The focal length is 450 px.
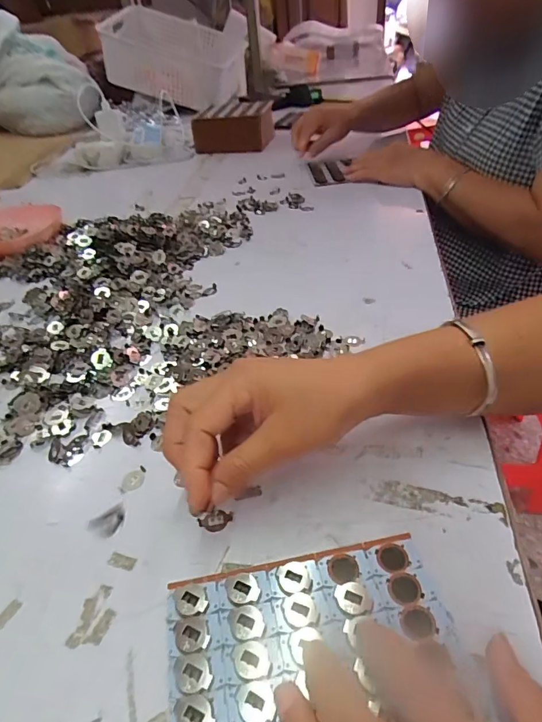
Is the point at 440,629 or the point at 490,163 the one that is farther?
the point at 490,163

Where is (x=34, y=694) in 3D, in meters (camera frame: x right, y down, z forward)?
(-0.125, 0.177, 0.239)

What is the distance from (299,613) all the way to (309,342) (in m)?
0.243

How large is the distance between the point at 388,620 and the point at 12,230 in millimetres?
775

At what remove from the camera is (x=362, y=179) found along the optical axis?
0.749 meters

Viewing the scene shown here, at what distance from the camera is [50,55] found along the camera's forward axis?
125.3 cm

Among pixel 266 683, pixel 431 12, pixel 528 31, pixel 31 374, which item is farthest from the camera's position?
pixel 528 31

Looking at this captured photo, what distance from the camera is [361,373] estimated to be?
0.279 metres

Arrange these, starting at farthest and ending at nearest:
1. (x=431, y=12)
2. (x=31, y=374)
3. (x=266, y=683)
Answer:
1. (x=431, y=12)
2. (x=31, y=374)
3. (x=266, y=683)

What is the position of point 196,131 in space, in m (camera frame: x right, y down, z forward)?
(-0.158, -0.484, 0.953)

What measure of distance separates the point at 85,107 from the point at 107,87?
507 millimetres

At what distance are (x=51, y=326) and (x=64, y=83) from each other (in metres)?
1.048

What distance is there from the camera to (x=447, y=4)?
602mm

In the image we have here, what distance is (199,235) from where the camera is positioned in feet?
2.108

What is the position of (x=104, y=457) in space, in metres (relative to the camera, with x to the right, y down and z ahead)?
(-0.132, 0.077, 0.357)

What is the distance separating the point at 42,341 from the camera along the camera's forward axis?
0.482 meters

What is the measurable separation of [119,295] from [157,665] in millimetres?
382

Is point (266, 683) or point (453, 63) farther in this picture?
point (453, 63)

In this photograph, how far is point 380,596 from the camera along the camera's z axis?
254 millimetres

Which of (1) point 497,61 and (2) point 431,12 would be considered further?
(1) point 497,61

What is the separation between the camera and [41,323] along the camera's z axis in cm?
51.5

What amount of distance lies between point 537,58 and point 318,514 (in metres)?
0.960

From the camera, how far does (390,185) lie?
72.8 cm
